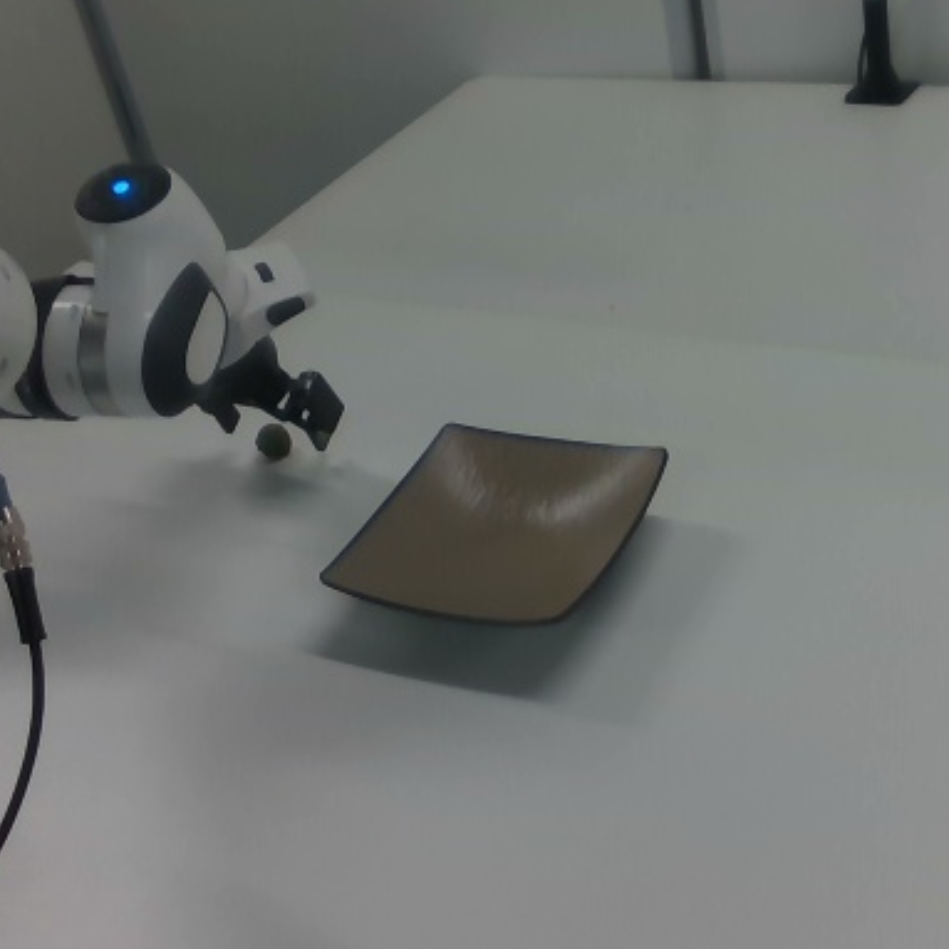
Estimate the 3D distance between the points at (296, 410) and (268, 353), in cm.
7.2
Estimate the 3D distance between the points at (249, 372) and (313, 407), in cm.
6.7
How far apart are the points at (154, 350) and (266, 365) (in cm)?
20.1
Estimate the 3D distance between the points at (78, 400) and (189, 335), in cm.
9.2
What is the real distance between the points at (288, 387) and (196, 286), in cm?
20.0
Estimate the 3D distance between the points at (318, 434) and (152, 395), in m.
0.281
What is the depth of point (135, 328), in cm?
103.9
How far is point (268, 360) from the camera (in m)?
1.238
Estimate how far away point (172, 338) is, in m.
1.047
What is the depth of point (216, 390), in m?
1.228
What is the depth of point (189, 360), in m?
1.061
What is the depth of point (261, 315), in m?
1.182
